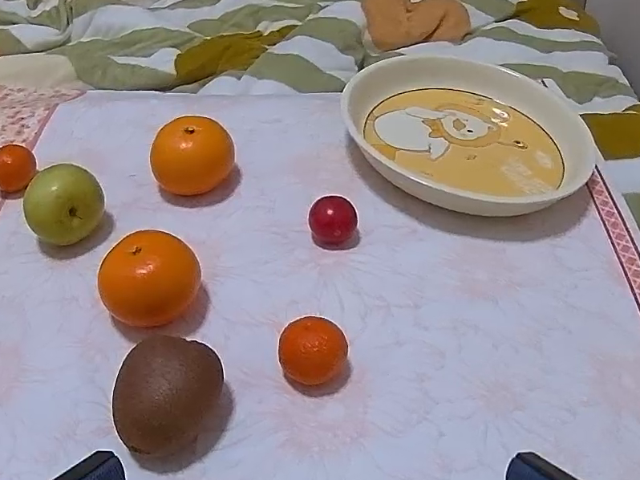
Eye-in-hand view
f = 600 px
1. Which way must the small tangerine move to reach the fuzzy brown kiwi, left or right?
Left
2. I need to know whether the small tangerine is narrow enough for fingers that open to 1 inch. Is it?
Nope
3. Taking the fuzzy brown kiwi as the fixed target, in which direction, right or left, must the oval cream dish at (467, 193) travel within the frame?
Left
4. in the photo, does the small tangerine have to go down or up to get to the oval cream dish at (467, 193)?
Up
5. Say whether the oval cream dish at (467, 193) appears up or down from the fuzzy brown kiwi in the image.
Up
